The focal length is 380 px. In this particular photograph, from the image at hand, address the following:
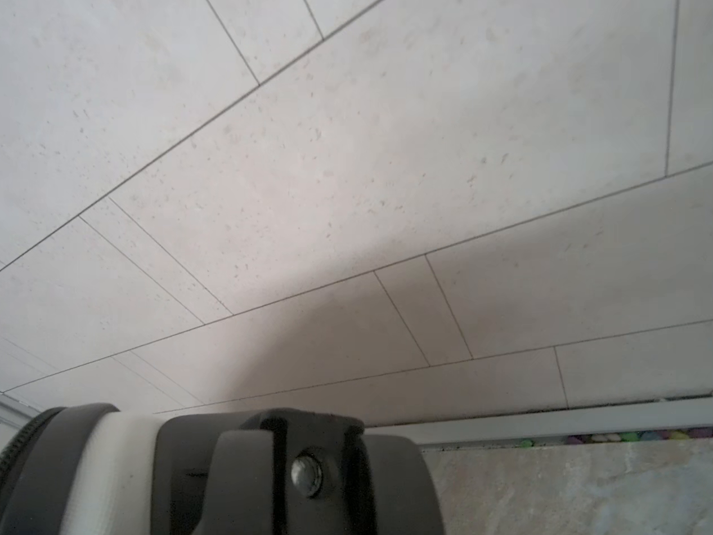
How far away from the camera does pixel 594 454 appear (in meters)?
0.312

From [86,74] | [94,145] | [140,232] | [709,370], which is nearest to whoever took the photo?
[86,74]

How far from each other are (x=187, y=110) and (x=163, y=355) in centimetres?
26.5

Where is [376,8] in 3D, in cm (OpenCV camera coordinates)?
(0.7, -9.8, 16.9)

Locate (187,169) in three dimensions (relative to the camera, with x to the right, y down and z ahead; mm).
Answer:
(-103, -54, 226)

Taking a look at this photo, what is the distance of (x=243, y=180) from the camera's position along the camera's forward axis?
22.8 cm

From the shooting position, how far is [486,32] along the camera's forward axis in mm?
172

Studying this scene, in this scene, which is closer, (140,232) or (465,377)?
(140,232)

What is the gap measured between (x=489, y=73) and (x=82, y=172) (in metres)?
0.239

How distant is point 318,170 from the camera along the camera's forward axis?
220 millimetres

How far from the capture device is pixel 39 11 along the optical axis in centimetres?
17.5

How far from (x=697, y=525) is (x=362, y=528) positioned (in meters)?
0.322

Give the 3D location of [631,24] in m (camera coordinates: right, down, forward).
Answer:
(0.105, -0.086, 0.168)

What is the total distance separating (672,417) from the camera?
30.8 cm

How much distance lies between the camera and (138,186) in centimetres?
23.5

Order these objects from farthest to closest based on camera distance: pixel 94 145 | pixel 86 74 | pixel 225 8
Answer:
1. pixel 94 145
2. pixel 86 74
3. pixel 225 8

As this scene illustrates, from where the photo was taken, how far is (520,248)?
0.245 m

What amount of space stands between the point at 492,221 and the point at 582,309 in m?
0.100

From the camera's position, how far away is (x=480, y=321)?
293 millimetres

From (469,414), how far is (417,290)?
0.178m

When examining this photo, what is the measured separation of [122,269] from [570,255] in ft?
1.052

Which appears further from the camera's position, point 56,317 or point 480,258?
point 56,317

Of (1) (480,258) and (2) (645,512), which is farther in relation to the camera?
(2) (645,512)
